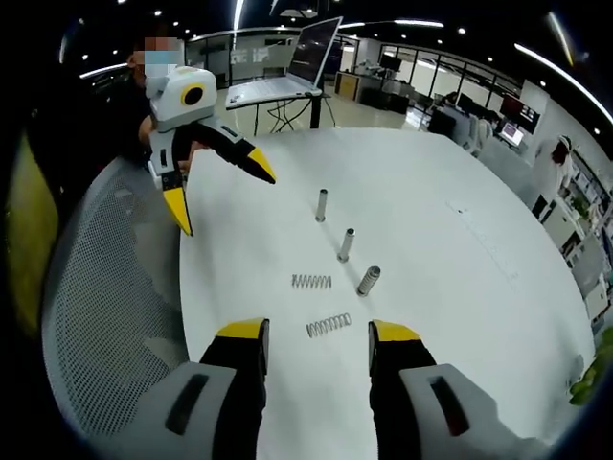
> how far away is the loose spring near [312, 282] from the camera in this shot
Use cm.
26.7 centimetres
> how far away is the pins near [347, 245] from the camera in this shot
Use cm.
26.8 centimetres
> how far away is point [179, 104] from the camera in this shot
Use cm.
14.4 centimetres
